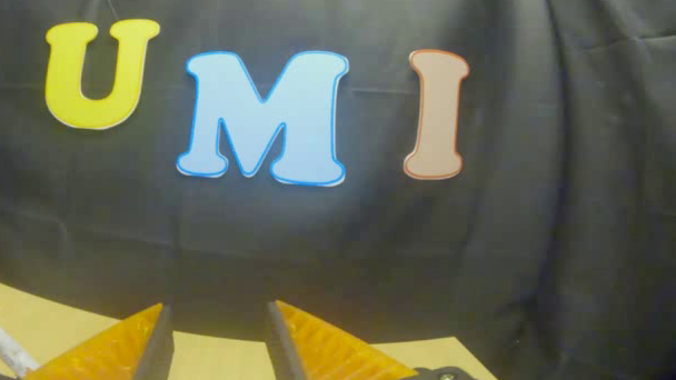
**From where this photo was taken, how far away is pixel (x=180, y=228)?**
69.1 centimetres

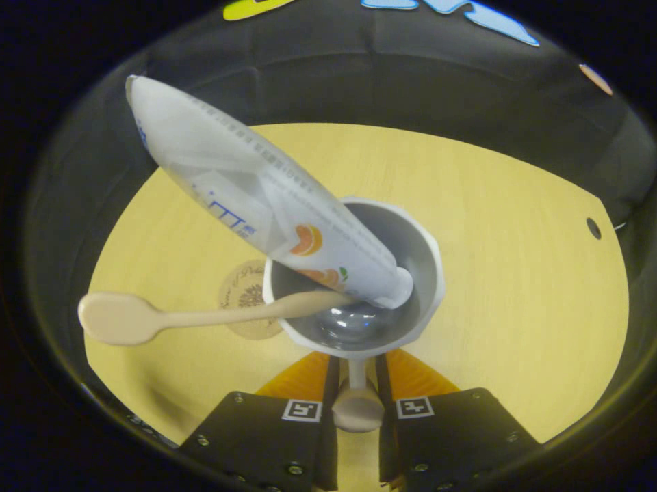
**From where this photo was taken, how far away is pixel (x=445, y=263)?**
18.8 centimetres

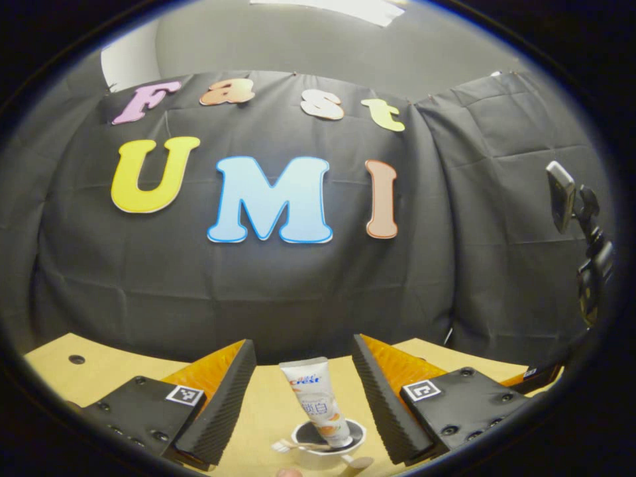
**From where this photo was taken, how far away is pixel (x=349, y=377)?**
41.7 centimetres

